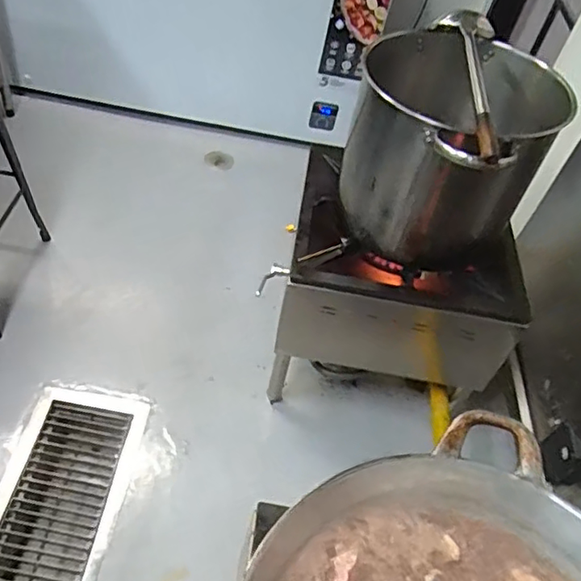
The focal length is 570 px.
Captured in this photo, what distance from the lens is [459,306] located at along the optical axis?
4.041ft

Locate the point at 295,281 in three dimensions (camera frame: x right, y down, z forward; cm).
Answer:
(1.0, -2.0, 120.4)

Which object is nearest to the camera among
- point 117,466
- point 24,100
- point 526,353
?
point 117,466

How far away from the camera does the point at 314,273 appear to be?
1.218 metres

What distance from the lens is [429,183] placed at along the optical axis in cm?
113.1

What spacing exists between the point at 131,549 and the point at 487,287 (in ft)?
3.218

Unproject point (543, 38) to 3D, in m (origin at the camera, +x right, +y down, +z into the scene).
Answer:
(0.986, -0.988, 2.302)

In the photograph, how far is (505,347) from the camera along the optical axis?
1.301 meters

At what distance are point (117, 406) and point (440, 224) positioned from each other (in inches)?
37.21

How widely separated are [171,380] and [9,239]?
0.754 meters

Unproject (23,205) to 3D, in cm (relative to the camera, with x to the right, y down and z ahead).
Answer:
(-82.5, -26.3, 170.9)

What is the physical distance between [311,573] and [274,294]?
1.066 meters

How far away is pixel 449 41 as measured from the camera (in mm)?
1193

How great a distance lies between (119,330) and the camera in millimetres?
1669

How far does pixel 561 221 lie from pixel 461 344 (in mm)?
635

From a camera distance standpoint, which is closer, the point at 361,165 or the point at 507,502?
the point at 507,502

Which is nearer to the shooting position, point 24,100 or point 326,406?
point 326,406

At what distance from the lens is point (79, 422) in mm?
1473

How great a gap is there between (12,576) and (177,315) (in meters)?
0.772

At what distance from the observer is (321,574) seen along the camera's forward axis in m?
0.702

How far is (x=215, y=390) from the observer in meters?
1.574

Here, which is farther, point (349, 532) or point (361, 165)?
point (361, 165)

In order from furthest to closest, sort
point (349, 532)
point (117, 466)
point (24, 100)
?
point (24, 100) > point (117, 466) > point (349, 532)
